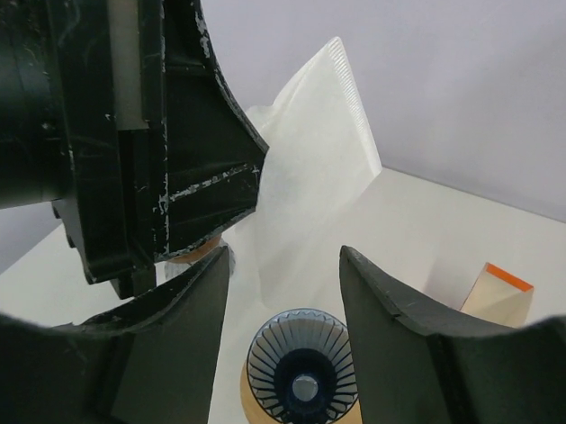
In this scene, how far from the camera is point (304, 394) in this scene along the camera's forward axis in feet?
1.095

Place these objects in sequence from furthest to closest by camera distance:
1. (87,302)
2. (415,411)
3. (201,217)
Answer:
1. (87,302)
2. (201,217)
3. (415,411)

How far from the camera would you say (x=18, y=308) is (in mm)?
528

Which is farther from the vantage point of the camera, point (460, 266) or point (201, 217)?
point (460, 266)

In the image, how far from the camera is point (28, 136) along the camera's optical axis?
0.252 ft

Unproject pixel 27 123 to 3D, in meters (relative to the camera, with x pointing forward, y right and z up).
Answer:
(0.076, -0.055, 0.019)

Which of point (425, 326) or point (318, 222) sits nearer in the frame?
point (425, 326)

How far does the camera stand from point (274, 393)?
303 millimetres

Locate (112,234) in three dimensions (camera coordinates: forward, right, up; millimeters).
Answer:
(91, -44, -6)

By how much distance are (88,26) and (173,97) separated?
0.126ft

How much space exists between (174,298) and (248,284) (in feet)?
1.521

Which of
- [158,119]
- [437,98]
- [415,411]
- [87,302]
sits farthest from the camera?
[437,98]

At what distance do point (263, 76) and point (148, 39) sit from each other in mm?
701

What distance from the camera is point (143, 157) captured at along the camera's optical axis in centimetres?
9.6

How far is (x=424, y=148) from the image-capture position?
2.165 ft

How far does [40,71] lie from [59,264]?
2.000ft

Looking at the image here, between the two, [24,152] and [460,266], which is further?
[460,266]

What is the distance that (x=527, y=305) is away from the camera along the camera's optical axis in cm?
37.3

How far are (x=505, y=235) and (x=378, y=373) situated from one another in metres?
0.619

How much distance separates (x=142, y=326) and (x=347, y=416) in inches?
11.17

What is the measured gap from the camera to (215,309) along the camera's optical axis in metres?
0.119

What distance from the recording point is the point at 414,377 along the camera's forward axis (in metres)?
0.061

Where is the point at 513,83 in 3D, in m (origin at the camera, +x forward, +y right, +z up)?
(0.512, 0.340, 0.190)
